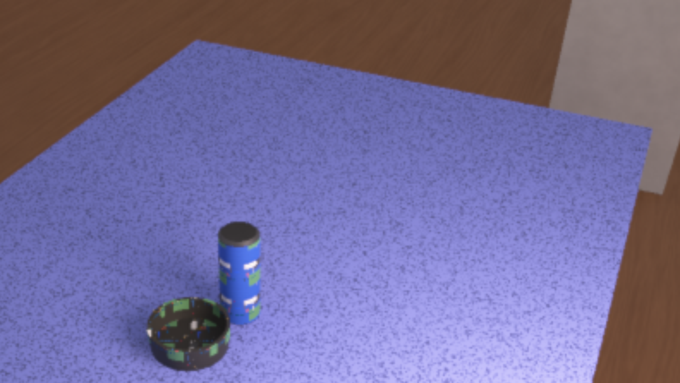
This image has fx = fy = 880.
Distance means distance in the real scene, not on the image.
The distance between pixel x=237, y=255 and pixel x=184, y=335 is 0.134m.
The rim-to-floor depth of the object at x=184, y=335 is 0.031m.
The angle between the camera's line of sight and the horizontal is 32°.
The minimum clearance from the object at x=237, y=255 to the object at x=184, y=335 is 0.008m.
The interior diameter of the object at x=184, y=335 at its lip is 0.096m.
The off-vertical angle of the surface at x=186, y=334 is 90°.
